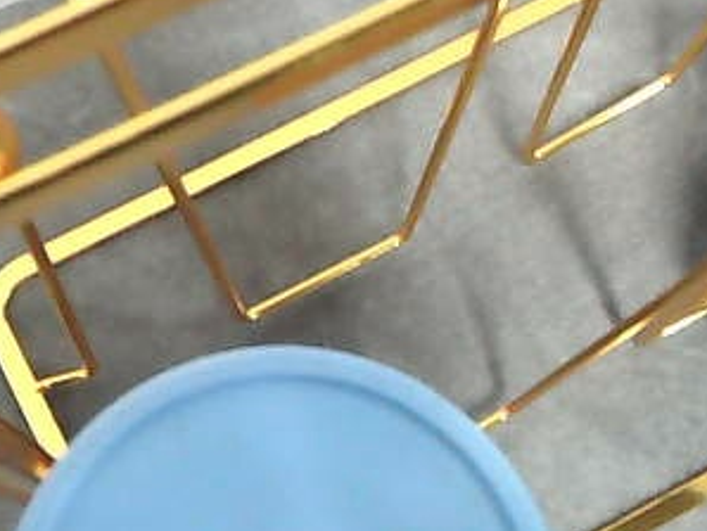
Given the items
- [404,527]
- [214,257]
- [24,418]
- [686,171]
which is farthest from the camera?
[686,171]

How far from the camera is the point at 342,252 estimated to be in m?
0.27

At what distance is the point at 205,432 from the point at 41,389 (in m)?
0.16

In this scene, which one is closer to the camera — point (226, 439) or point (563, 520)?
point (226, 439)

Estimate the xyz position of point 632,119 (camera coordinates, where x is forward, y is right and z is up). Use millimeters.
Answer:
(286, 71, 37)

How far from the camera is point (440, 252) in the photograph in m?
0.27

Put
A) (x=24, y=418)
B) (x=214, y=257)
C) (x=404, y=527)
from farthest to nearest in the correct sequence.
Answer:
1. (x=24, y=418)
2. (x=214, y=257)
3. (x=404, y=527)

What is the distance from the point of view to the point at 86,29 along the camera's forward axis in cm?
9.4

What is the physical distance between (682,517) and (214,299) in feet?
0.40

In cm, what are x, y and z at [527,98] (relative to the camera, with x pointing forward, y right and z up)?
(28.6, 4.5, 4.3)

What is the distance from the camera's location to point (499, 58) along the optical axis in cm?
29.0

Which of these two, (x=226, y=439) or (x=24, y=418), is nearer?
(x=226, y=439)

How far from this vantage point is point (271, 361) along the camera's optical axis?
109 mm

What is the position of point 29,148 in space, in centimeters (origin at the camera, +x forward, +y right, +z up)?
(27.6, -8.4, 3.0)

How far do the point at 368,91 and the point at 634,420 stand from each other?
107 mm

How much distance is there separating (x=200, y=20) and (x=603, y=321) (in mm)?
131

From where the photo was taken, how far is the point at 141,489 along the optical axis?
0.10 meters

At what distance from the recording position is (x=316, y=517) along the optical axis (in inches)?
4.10

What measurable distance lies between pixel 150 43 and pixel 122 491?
0.671 ft

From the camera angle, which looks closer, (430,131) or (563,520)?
(563,520)

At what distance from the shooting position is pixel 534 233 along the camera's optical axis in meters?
0.28

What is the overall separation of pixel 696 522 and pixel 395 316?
8.6 centimetres

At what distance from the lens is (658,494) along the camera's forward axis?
0.26 m
